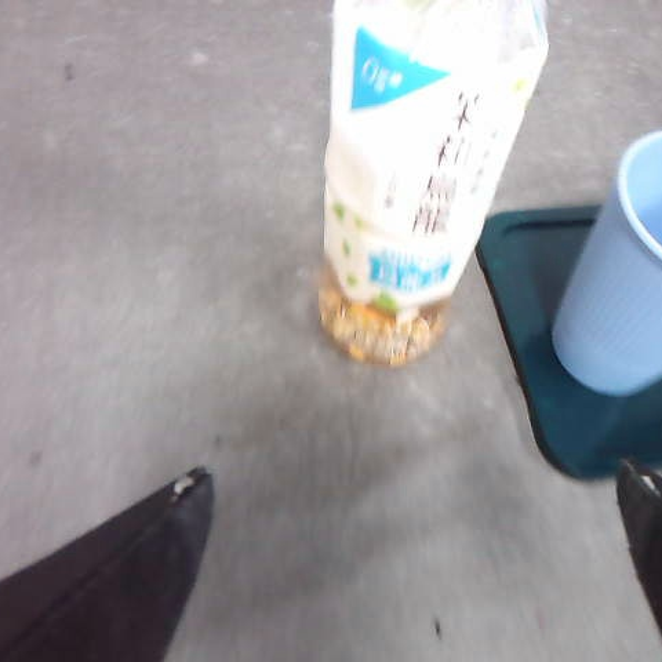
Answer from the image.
> How far is the fingertip position from the pale bottle located at <421, 181>? Report lengths in mm. A rough figure will do. Format: JSON
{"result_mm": 114}
